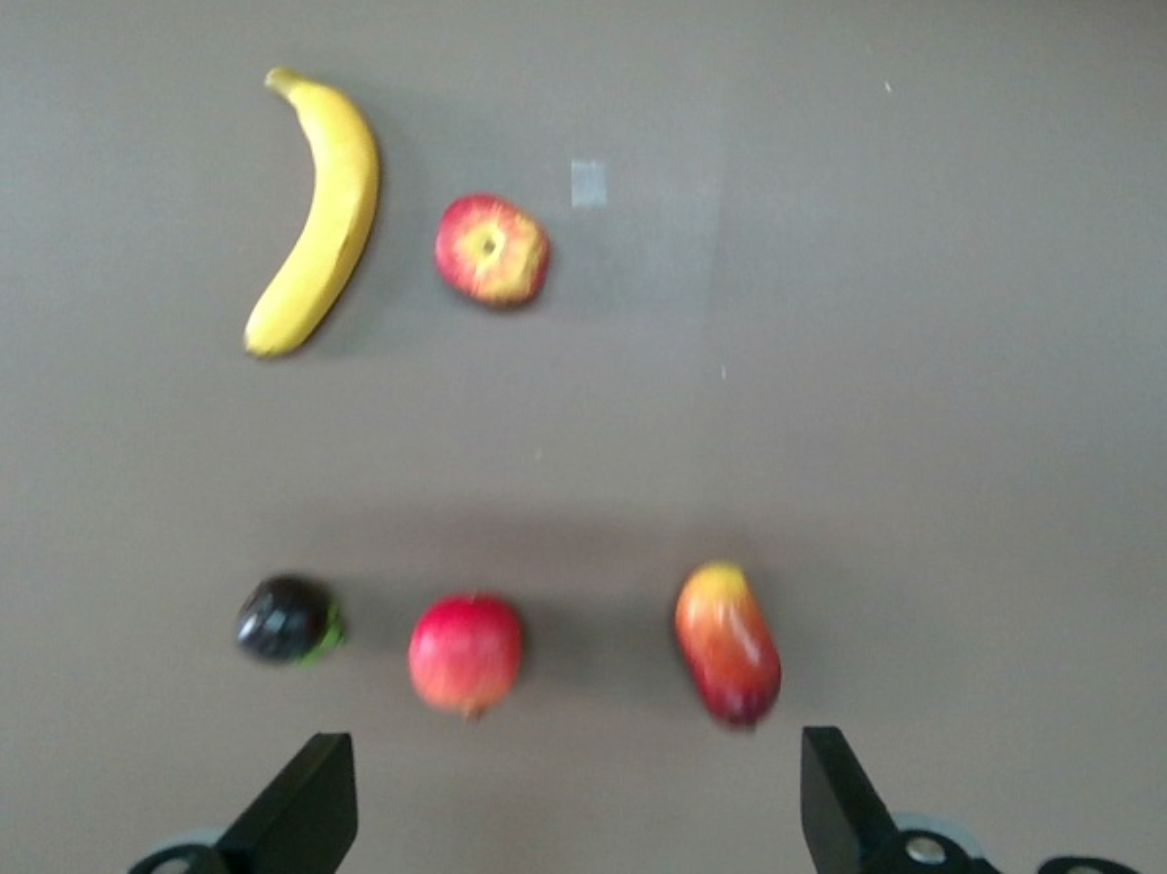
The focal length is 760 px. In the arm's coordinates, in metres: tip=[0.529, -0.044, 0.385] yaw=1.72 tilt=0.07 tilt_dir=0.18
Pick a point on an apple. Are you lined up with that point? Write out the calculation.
Apple: at (492, 248)
Where the gripper would land: (615, 461)
Gap right in the image ≈ -0.073 m
Gap up in the image ≈ 0.145 m
Image right, in the arm's axes = (cos(yaw), sin(yaw)) = (cos(1.72), sin(1.72)) = (-0.149, 0.989)
Image up, in the arm's axes = (-sin(yaw), cos(yaw)) = (-0.989, -0.149)
Move = gap right × image right + gap up × image up = -0.073 × (-0.149, 0.989) + 0.145 × (-0.989, -0.149) = (-0.133, -0.094) m
New position = tip + move = (0.529, -0.044) + (-0.133, -0.094) = (0.396, -0.138) m
Length of the move = √((-0.133)² + (-0.094)²) = 0.163 m
Lined up (within 0.02 m)? 0.163 ≥ 0.02, so no
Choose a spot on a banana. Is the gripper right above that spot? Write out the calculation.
Banana: at (319, 266)
Where the gripper would land: (615, 461)
Gap right in the image ≈ -0.191 m
Gap up in the image ≈ 0.139 m
Image right, in the arm's axes = (cos(yaw), sin(yaw)) = (cos(1.72), sin(1.72)) = (-0.149, 0.989)
Image up, in the arm's axes = (-sin(yaw), cos(yaw)) = (-0.989, -0.149)
Move = gap right × image right + gap up × image up = -0.191 × (-0.149, 0.989) + 0.139 × (-0.989, -0.149) = (-0.109, -0.210) m
New position = tip + move = (0.529, -0.044) + (-0.109, -0.210) = (0.420, -0.254) m
Length of the move = √((-0.109)² + (-0.210)²) = 0.237 m
Lined up (within 0.02 m)? 0.237 ≥ 0.02, so no
